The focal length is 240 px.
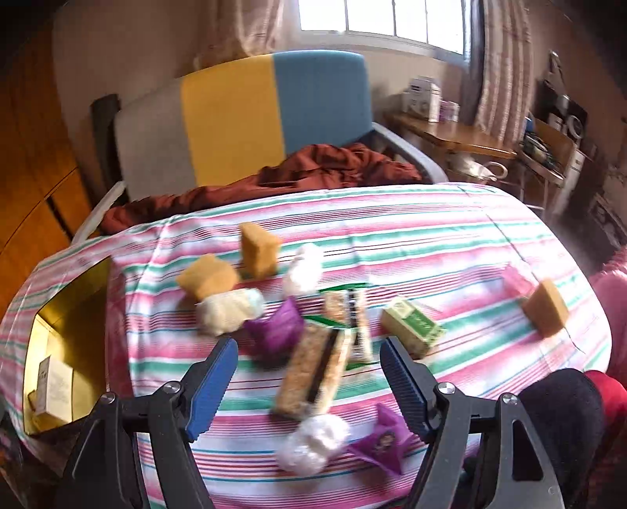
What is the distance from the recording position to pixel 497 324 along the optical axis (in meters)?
0.246

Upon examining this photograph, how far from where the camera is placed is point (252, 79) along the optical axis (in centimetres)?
68.3

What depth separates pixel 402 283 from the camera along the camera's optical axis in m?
0.311

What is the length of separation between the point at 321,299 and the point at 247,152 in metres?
0.792

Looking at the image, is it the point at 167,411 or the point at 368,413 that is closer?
the point at 167,411

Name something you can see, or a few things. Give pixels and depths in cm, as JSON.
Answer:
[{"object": "long snack bar", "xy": [314, 372], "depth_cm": 20.8}, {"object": "striped cloth", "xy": [431, 235], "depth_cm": 37.3}, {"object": "purple packet", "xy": [280, 327], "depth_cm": 24.2}, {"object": "small green box", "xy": [412, 325], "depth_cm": 23.4}]

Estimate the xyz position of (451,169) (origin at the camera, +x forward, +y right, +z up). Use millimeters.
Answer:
(873, 646, 470)

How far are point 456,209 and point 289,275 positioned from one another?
0.387 meters

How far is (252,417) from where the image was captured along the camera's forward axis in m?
0.204

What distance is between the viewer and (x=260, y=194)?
0.484 meters

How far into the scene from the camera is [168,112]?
692mm

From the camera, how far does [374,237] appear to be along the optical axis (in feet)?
1.237

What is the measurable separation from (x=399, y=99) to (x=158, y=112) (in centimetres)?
121.9

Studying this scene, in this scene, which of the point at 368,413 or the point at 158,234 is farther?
the point at 158,234

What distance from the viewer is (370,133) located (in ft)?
2.827

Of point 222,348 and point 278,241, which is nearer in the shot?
point 222,348

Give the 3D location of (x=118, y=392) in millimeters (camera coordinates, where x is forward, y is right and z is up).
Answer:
(180, -211, -132)

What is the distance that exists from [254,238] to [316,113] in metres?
0.766
